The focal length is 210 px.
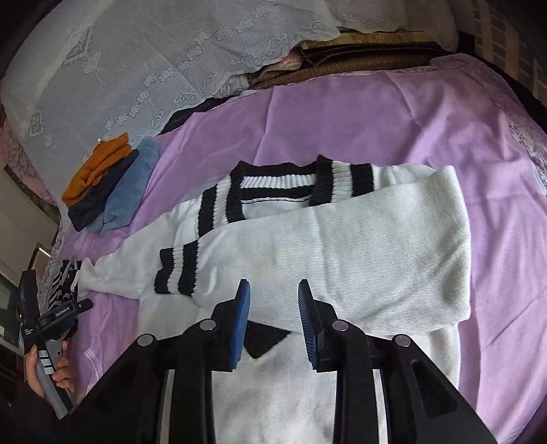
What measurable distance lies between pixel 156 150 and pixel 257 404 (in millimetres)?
576

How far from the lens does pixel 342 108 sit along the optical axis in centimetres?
30.0

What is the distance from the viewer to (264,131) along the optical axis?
352mm

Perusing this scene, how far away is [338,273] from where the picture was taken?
16.4 centimetres

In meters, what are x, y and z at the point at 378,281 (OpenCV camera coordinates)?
(0.081, 0.038, 0.149)

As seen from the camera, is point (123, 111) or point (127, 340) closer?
point (127, 340)

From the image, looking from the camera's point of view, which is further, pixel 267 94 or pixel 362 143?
pixel 267 94

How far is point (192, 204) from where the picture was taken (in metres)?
0.283

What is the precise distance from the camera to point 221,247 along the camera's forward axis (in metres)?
0.217

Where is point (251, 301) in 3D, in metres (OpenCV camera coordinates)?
(-0.021, 0.059, 0.176)

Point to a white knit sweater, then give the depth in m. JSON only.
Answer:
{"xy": [358, 246], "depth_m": 0.168}

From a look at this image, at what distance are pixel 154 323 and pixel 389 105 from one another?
0.467m

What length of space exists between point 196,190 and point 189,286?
0.182 metres

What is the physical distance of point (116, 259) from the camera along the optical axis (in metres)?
0.304

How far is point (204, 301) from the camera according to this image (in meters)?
0.193

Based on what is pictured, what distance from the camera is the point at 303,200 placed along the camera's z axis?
23.2cm

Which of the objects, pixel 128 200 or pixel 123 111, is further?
pixel 123 111

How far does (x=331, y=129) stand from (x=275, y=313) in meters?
0.273

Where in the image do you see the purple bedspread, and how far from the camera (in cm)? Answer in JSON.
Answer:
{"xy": [342, 115], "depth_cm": 29.5}

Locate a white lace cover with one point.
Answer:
(153,58)
